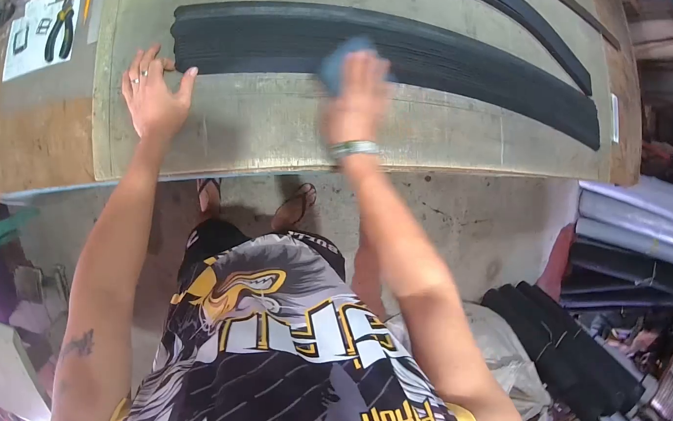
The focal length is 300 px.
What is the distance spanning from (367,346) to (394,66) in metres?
0.442

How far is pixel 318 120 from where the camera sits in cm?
47.4

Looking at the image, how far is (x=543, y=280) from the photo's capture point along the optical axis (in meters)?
1.908

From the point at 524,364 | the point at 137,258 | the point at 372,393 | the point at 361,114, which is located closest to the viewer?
the point at 372,393

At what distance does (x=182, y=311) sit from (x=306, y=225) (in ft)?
3.232

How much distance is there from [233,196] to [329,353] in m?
1.099

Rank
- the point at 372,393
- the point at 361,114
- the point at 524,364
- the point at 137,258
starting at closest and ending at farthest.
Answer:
the point at 372,393
the point at 137,258
the point at 361,114
the point at 524,364

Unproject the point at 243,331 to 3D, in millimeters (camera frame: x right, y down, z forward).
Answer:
(-78, 104, 234)

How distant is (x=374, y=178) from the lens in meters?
0.426

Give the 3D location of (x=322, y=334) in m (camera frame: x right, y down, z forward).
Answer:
(-0.011, 0.115, 0.263)

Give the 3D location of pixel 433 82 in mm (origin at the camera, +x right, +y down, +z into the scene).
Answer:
(186, -235, 507)

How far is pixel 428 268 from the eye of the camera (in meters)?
0.368

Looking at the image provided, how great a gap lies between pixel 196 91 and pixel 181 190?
2.809 ft

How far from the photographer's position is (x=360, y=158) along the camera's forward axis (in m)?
0.439

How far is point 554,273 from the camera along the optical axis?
1.926 metres

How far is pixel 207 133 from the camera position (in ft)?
1.417

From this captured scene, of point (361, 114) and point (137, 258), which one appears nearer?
point (137, 258)

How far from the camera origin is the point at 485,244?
170.8 cm

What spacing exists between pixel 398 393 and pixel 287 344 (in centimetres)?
10.3

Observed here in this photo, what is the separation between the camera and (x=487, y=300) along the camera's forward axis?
1848 millimetres

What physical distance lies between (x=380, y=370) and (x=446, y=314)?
0.375 feet

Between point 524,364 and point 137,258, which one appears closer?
point 137,258

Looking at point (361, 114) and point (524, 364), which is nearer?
point (361, 114)
